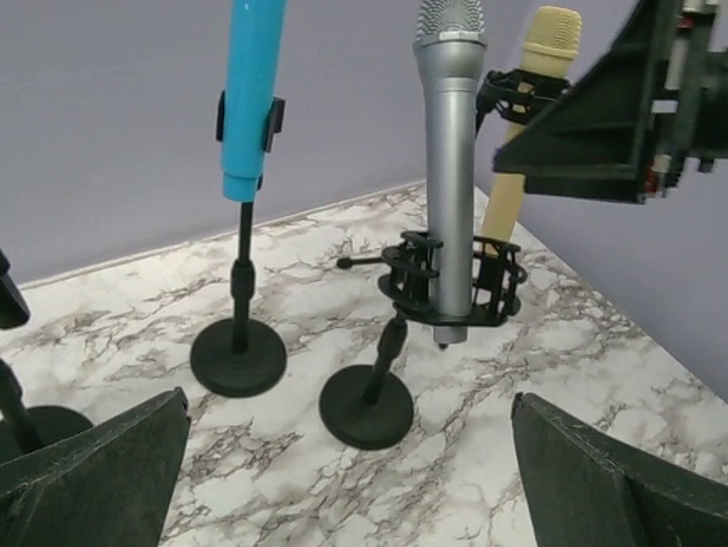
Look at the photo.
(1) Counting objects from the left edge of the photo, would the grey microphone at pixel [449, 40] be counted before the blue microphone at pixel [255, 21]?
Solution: No
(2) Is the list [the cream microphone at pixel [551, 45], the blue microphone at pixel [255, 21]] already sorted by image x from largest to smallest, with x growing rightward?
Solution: Yes
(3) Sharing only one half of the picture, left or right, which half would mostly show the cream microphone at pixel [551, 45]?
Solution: Right
